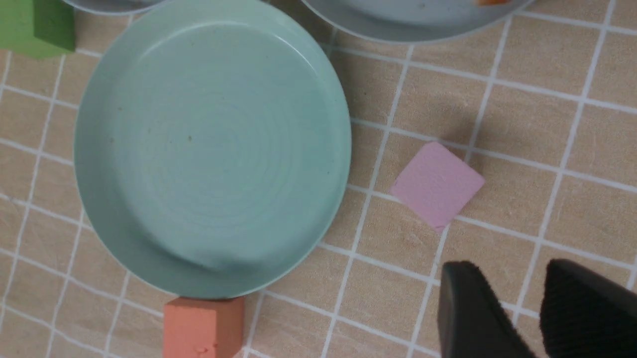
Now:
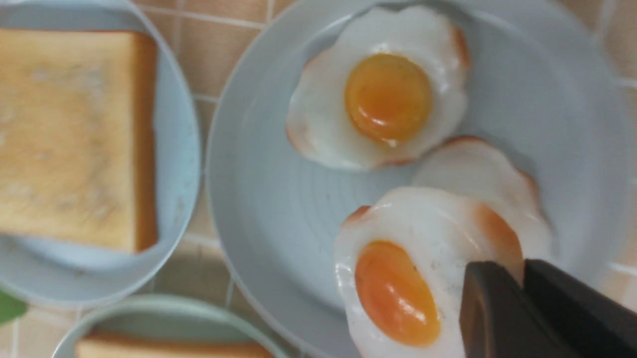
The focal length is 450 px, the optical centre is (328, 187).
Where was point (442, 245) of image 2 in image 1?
out of view
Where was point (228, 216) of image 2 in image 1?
out of view
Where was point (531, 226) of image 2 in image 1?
out of view
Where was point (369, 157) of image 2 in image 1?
out of view
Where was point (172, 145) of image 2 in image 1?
out of view
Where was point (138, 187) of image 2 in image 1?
out of view
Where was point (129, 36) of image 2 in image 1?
out of view
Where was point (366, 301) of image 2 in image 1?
out of view
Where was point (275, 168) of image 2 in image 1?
out of view
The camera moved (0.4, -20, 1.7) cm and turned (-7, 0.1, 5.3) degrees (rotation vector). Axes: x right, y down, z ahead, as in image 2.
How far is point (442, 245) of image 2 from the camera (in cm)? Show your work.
Same point in image 1: out of view, so can't triangulate
Depth by eye ~ 12.4 cm
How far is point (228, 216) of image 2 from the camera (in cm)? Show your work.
Same point in image 1: out of view, so can't triangulate
Depth by eye ~ 23.4 cm
